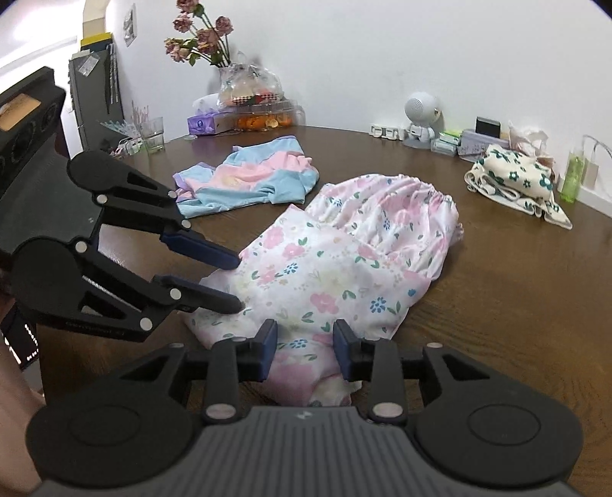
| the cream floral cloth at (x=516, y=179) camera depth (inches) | 12 |
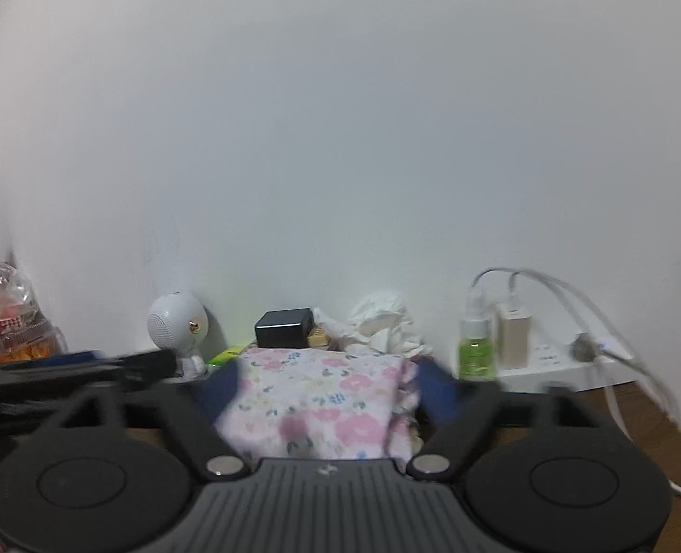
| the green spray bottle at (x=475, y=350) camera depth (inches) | 11 |
